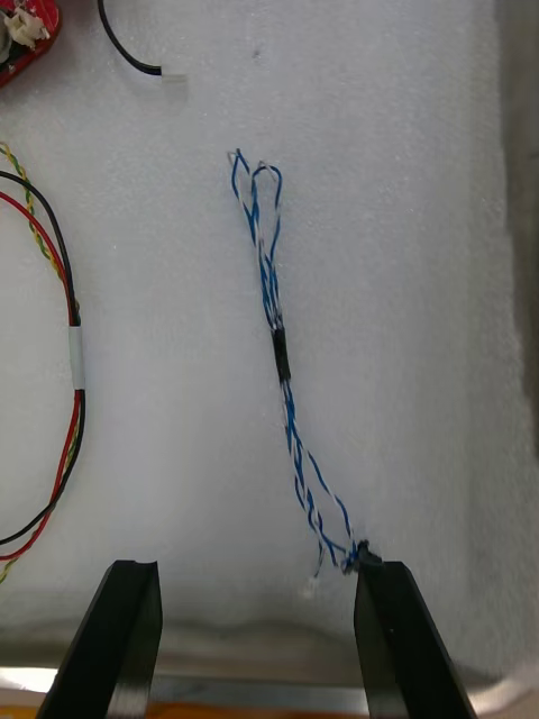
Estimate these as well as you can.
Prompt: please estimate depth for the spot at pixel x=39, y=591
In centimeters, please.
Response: Estimated at 18.8 centimeters.

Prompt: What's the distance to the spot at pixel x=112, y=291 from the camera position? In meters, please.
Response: 0.163 meters.

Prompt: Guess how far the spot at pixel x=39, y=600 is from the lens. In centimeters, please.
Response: Its depth is about 18.8 centimeters.

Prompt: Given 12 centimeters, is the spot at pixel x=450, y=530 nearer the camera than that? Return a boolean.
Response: false

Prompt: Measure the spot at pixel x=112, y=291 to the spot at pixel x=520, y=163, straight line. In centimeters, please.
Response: roughly 14.3 centimeters

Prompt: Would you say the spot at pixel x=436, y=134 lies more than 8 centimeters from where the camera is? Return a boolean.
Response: true

